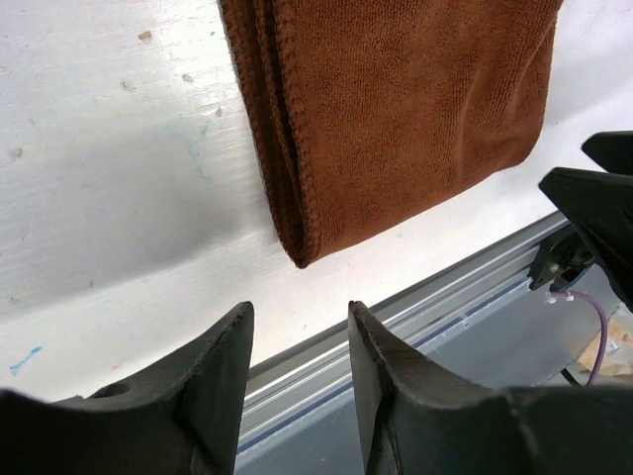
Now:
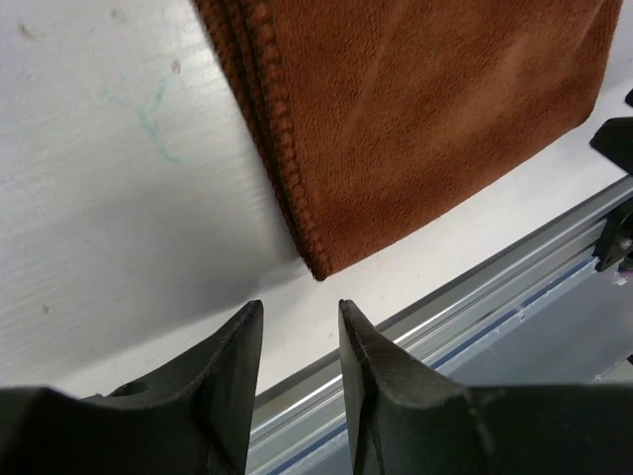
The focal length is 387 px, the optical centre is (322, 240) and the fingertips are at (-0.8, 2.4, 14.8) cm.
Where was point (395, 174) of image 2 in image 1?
[370, 183]
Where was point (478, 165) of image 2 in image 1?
[430, 185]
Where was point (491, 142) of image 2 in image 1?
[444, 167]
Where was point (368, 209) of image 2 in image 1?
[353, 211]
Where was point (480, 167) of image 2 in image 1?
[431, 187]
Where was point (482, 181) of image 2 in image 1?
[431, 199]
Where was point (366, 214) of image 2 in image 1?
[351, 216]
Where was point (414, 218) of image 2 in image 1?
[382, 223]
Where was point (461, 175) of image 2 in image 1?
[416, 192]
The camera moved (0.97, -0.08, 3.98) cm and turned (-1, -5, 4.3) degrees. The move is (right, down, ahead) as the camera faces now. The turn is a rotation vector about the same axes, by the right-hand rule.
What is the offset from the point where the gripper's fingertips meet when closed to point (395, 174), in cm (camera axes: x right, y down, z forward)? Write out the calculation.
Same point in image 1: (370, 183)
Lens distortion: small
Without the rotation = (370, 183) rotated by (1, 5, -4.3) degrees = (400, 170)
Shift in x = 400 - 395 = 5 px, too small to triangulate
Estimated depth: about 14.0 cm
Right of the camera = (x - centre x) * depth / focal length = (395 - 322) * 14.0 / 387 = 2.6 cm
Down from the camera = (y - centre y) * depth / focal length = (174 - 240) * 14.0 / 387 = -2.4 cm
Offset = (right, down, depth) - fingertips = (2.6, -2.4, 14.0) - (-0.8, 2.4, 14.8) = (3.4, -4.8, -0.8) cm
Between the fingers? no
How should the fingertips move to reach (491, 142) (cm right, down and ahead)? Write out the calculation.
Same point in image 1: (444, 167)
Lens distortion: small
Without the rotation = (444, 167) rotated by (1, 5, -4.3) degrees = (476, 147)
Shift in x = 476 - 491 = -15 px
Pixels from centre = 476 - 322 = 154 px
Depth = (focal length * move right - pixels from centre * move ahead) / shift = (387 * 0.97 - 154 * 3.98) / (-15) = (375.39 - 612.92) / (-15) = -237.53 / (-15) = 15.8 cm
Right of the camera = (x - centre x) * depth / focal length = (491 - 322) * 15.8 / 387 = 6.9 cm
Down from the camera = (y - centre y) * depth / focal length = (142 - 240) * 15.8 / 387 = -4.0 cm
Offset = (right, down, depth) - fingertips = (6.9, -4.0, 15.8) - (-0.8, 2.4, 14.8) = (7.7, -6.4, 1.0) cm
Between the fingers? no
